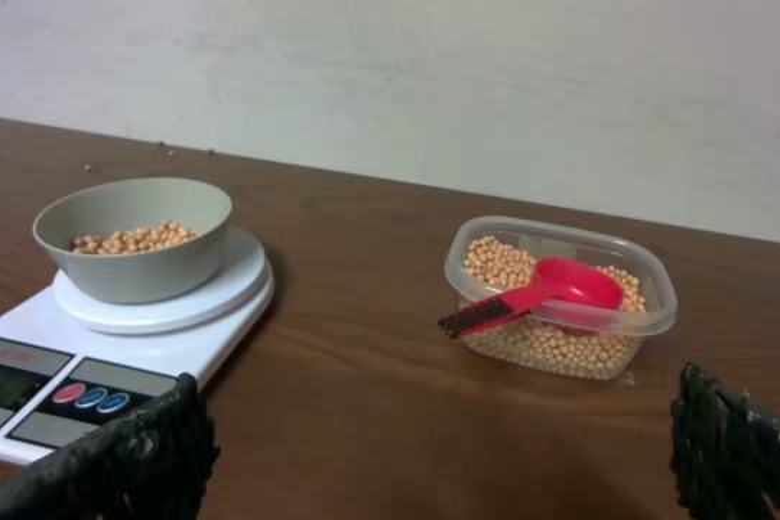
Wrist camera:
Between the red scoop at (568, 280) and the bowl at (127, 204), the end effector is closest to the red scoop.
Straight-line range from the fingertips to the scale at (80, 356): 30.0 cm.
